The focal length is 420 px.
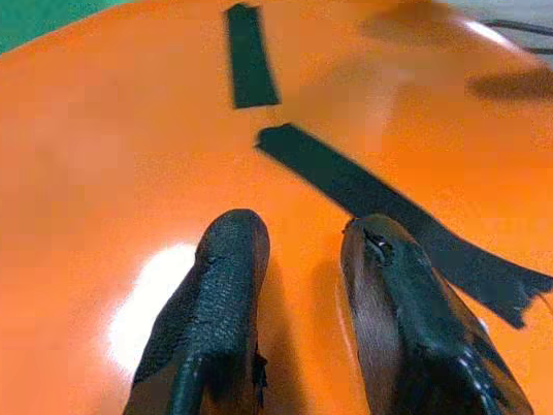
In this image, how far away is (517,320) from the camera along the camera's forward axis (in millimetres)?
101

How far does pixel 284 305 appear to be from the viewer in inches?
4.03

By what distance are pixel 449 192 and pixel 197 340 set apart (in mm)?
95

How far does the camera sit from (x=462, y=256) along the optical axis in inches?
4.43

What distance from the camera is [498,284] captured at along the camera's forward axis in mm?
107

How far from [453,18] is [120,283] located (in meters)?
0.167

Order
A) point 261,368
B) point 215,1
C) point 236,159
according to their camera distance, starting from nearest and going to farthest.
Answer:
point 261,368 → point 236,159 → point 215,1

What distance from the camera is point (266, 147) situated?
0.140 metres

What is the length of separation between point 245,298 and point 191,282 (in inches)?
0.43

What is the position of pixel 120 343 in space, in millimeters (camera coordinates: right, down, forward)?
(-37, 32, 99)

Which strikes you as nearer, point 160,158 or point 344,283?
point 344,283

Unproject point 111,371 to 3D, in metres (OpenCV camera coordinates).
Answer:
(-0.037, 0.037, 0.094)

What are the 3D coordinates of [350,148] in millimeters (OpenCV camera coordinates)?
(24, -19, 139)

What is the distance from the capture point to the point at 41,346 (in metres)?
0.101

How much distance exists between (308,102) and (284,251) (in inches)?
2.54

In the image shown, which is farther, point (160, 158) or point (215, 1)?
point (215, 1)

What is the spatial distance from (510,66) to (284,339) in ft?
0.442

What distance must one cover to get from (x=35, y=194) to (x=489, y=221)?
138mm

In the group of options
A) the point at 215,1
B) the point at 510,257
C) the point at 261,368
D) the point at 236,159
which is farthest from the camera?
the point at 215,1

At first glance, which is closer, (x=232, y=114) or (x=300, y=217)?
(x=300, y=217)

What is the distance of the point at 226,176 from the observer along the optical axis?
5.25 inches

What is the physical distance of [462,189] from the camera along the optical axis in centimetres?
12.8

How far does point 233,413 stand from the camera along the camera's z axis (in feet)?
0.208
